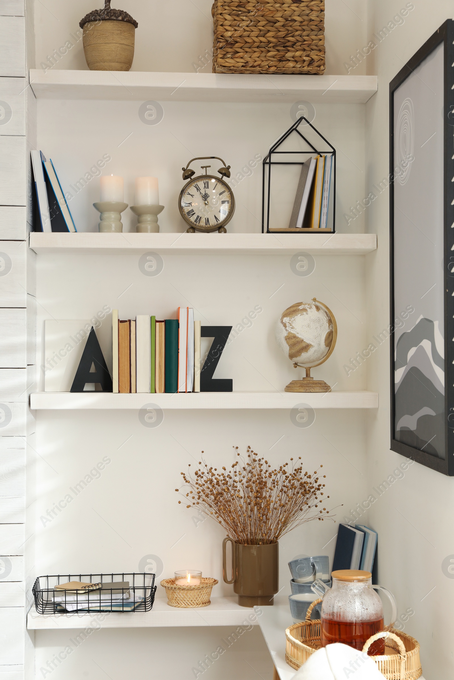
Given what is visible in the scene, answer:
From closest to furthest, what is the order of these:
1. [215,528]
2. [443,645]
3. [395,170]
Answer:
[443,645] → [395,170] → [215,528]

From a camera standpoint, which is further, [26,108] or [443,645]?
[26,108]

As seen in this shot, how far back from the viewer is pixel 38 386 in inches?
75.2

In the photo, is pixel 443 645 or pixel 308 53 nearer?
pixel 443 645

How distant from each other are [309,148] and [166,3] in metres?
0.68

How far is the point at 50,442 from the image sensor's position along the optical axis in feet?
6.30

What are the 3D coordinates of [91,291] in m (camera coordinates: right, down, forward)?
(-0.45, -0.16, 1.94)

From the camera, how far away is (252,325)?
6.47 feet

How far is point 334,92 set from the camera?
1870 millimetres

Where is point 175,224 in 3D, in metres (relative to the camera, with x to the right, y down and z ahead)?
(-0.17, -0.39, 1.97)

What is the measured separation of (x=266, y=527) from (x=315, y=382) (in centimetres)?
48

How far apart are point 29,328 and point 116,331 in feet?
0.87

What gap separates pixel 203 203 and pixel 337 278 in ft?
1.70

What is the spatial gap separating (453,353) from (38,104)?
1.52m

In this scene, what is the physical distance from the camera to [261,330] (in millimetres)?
1974

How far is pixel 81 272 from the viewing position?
194cm

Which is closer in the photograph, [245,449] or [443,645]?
[443,645]

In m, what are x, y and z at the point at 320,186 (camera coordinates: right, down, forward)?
(0.29, -0.48, 1.84)

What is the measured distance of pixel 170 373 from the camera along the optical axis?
182 cm

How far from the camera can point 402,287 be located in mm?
1563

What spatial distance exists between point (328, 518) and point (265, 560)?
0.30 meters

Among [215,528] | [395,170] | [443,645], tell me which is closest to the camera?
[443,645]

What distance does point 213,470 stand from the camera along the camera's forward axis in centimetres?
194
